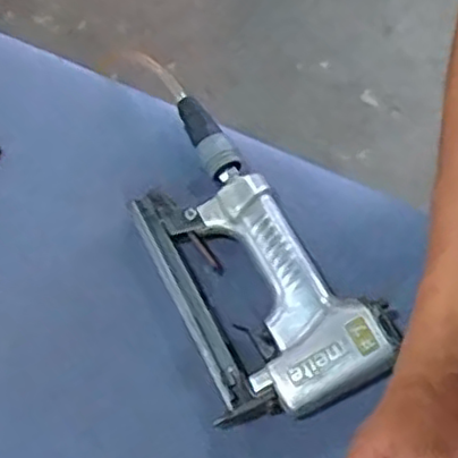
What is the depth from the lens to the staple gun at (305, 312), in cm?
54.1
